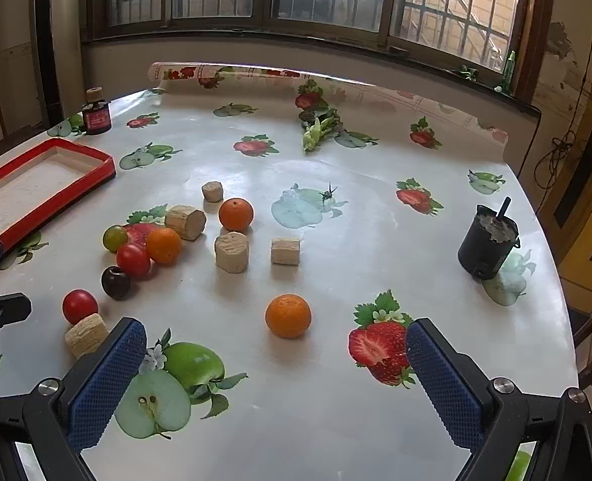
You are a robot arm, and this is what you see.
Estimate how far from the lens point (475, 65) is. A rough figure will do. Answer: Roughly 105 cm.
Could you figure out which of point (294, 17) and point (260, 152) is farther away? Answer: Point (294, 17).
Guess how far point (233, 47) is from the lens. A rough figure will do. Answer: Roughly 132 cm.
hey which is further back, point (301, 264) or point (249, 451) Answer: Point (301, 264).
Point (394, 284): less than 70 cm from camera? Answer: Yes.
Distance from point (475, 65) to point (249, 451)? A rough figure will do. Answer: Roughly 152 cm.
